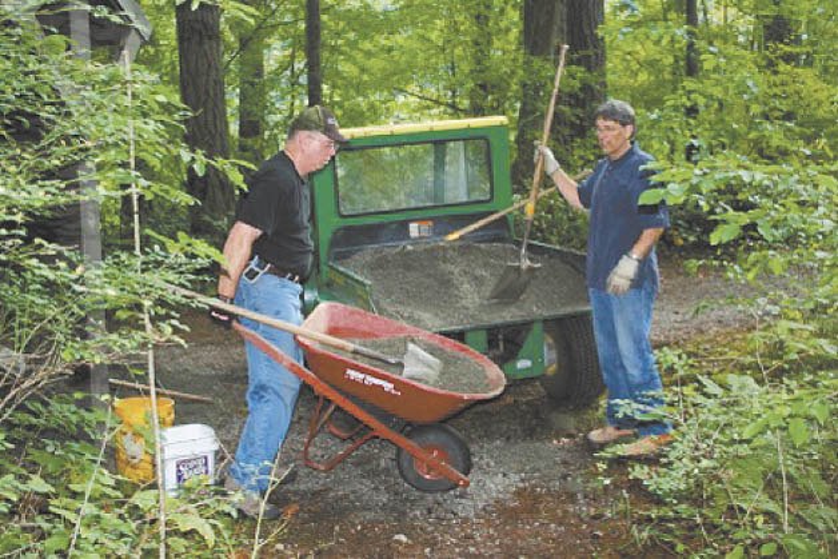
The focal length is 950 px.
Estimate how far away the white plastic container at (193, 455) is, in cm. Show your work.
Edge pixels: (175, 425), (175, 494)
True size ≈ 34.8 cm
Size in pixels = 494 - 425 = 69 px
Depth = focal length · true size / size in pixels = 950 · 34.8 / 69 = 479.1 cm
